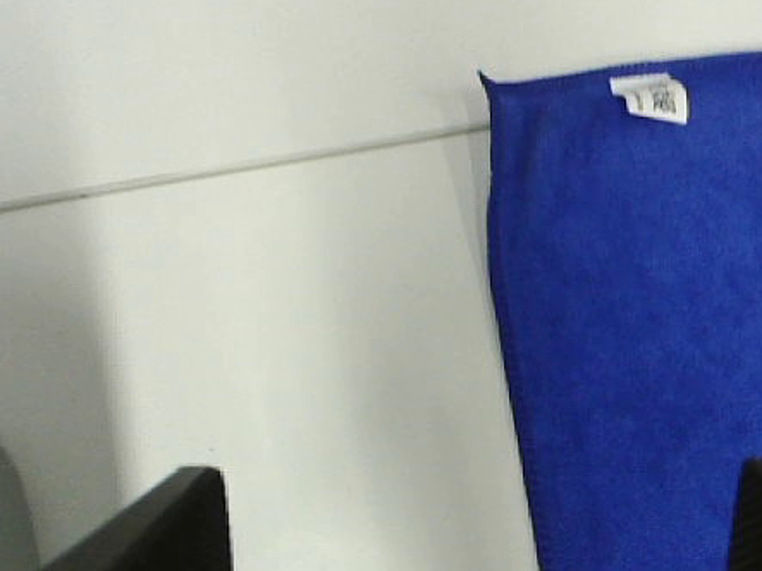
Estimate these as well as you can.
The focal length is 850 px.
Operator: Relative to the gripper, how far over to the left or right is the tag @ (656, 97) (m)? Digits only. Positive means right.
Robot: 0.079
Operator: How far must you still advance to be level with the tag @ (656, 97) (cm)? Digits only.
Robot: 26.3
